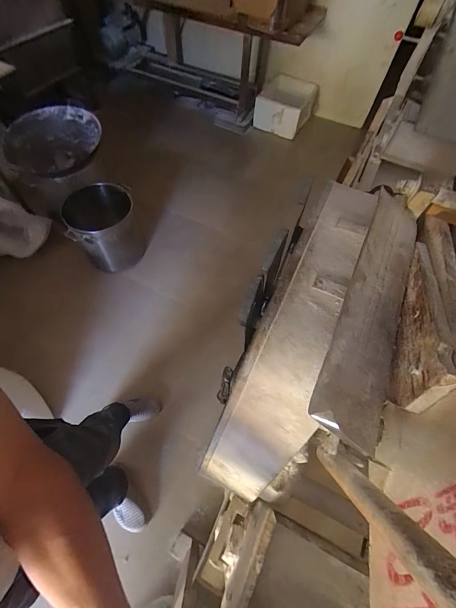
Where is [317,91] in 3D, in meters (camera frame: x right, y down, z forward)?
(0.664, -1.581, 2.093)

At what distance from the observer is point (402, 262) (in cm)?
33.9

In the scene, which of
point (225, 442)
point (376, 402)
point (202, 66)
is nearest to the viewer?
point (376, 402)

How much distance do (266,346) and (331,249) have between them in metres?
0.15

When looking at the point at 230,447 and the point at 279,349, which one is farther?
the point at 230,447

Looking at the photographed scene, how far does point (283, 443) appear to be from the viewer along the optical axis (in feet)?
1.07

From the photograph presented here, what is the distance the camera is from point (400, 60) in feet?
6.64

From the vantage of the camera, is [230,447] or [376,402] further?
[230,447]

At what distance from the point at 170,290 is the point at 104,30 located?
169.0 cm

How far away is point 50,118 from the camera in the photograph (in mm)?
1420

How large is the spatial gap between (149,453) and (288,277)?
1185 mm

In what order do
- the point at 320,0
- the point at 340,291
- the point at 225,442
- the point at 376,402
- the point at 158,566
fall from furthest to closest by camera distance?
the point at 320,0 > the point at 158,566 > the point at 225,442 > the point at 340,291 > the point at 376,402

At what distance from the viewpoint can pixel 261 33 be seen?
5.220 feet

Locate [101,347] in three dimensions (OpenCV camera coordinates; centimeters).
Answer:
(-67.9, 23.4, 151.1)

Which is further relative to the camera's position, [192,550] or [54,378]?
[54,378]

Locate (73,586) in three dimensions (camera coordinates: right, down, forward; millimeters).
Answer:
(-179, 328, 326)

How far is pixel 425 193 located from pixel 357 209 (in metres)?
0.09

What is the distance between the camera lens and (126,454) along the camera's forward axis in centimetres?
118.5

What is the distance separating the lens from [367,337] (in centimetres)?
28.0

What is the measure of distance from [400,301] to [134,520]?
4.190ft

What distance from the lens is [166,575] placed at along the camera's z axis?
1018mm

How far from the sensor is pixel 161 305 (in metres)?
1.61

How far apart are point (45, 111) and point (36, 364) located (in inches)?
49.63
